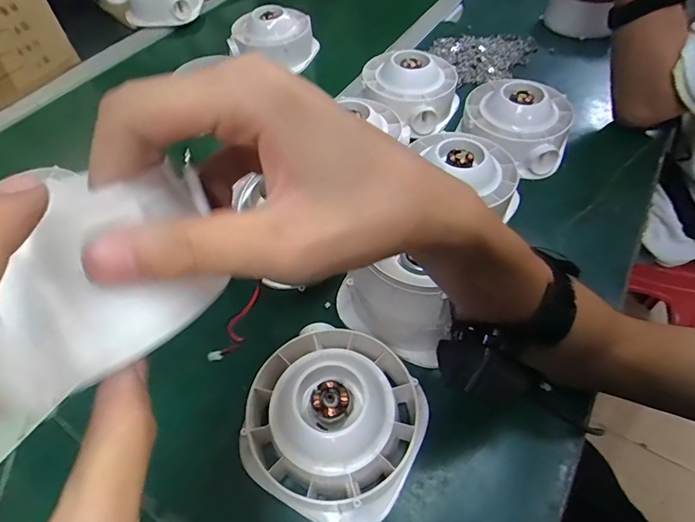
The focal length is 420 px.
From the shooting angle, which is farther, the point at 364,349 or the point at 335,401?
the point at 364,349

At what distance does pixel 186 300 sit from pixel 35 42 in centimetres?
74.9

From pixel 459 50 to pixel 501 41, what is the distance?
69 mm

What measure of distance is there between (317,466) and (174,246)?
0.744ft

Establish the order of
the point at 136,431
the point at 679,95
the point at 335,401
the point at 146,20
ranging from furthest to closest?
1. the point at 146,20
2. the point at 679,95
3. the point at 335,401
4. the point at 136,431

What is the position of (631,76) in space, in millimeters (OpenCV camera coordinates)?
(342, -222, 511)

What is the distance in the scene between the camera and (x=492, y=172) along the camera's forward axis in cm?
45.6

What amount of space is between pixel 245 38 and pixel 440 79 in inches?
13.06

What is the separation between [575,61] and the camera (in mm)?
641

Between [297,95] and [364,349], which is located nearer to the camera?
[297,95]

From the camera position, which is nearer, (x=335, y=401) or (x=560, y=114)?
(x=335, y=401)

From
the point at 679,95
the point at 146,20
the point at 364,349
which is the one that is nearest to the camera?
the point at 364,349

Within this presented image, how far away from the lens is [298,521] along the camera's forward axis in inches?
12.44

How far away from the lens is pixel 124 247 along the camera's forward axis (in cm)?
12.3

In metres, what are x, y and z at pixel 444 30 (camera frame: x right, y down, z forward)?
(0.170, -0.402, 0.740)

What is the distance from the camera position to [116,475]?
11.7 cm

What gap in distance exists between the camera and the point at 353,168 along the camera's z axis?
0.146 metres

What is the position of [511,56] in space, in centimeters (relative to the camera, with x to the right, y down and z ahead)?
(26.1, -32.5, 67.6)

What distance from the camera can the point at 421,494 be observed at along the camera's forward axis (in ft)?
1.066

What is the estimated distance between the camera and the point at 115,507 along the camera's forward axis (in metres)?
0.114

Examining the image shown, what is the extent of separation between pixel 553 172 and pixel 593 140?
11.2cm

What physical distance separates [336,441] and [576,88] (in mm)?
594

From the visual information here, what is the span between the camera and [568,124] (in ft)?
1.694
